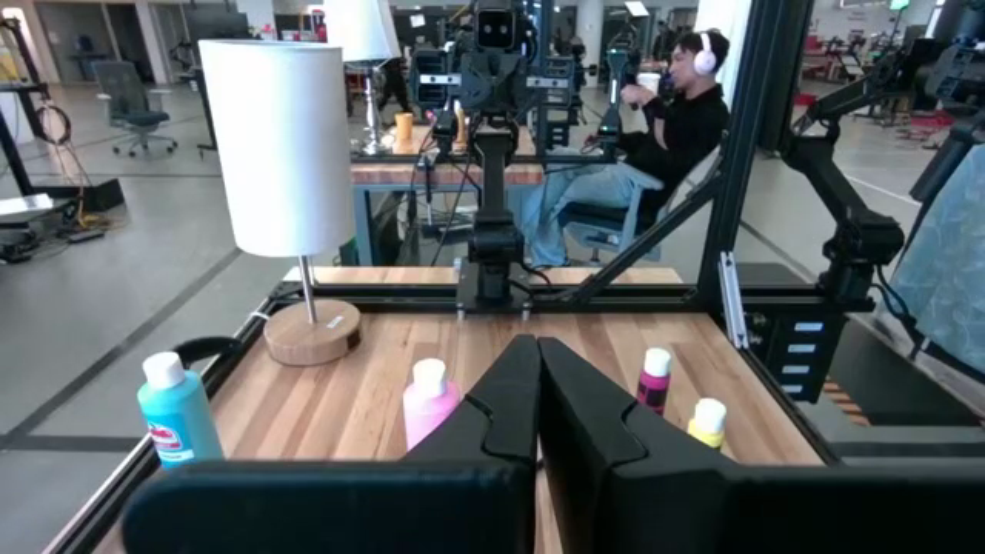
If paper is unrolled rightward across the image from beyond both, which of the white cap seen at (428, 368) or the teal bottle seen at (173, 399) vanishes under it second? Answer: The white cap.
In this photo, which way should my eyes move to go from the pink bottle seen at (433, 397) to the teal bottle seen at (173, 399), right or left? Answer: Left.
